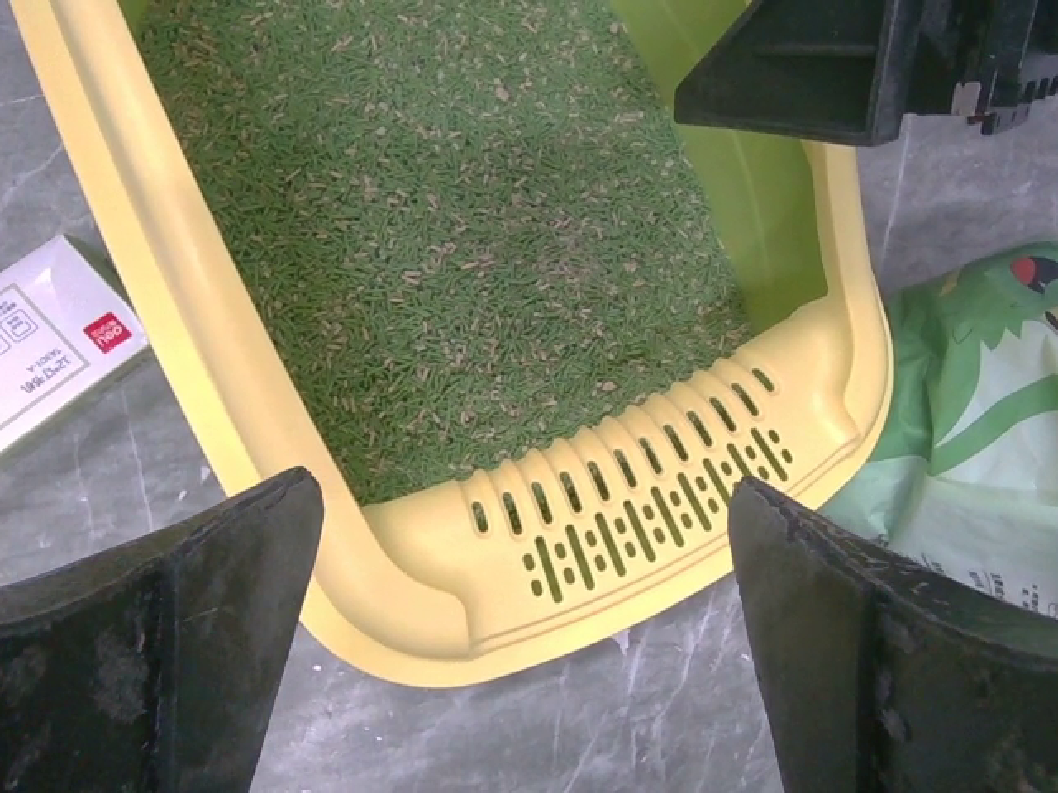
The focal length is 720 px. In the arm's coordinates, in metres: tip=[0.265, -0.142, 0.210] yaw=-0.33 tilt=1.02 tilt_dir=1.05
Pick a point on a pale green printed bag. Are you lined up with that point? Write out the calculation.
Pale green printed bag: pixel (1057, 478)
Where the gripper would land, going straight down: (438, 480)
Offset right in the picture ≈ 0.225 m
Offset up in the picture ≈ 0.002 m
Picture right, in the arm's axes = (cos(yaw), sin(yaw)) = (cos(-0.33), sin(-0.33)) = (0.946, -0.324)
Picture up, in the arm's axes = (-sin(yaw), cos(yaw)) = (0.324, 0.946)
Move = offset right × picture right + offset up × picture up = 0.225 × (0.946, -0.324) + 0.002 × (0.324, 0.946) = (0.213, -0.071) m
Target = tip + move = (0.265, -0.142) + (0.213, -0.071) = (0.478, -0.213) m
Length of the move = √(0.213² + (-0.071)²) = 0.225 m
Lined up (within 0.02 m)? 0.225 ≥ 0.02, so no
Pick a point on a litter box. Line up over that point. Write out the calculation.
Litter box: pixel (493, 570)
Where the gripper would land, going straight down: (438, 480)
Offset right in the picture ≈ 0.019 m
Offset up in the picture ≈ -0.033 m
Picture right, in the arm's axes = (cos(yaw), sin(yaw)) = (cos(-0.33), sin(-0.33)) = (0.946, -0.324)
Picture up, in the arm's axes = (-sin(yaw), cos(yaw)) = (0.324, 0.946)
Move = offset right × picture right + offset up × picture up = 0.019 × (0.946, -0.324) + (-0.033) × (0.324, 0.946) = (0.007, -0.037) m
Target = tip + move = (0.265, -0.142) + (0.007, -0.037) = (0.272, -0.179) m
Length of the move = √(0.007² + (-0.037)²) = 0.038 m
Lined up before moving (within 0.02 m)? 0.038 ≥ 0.02, so no
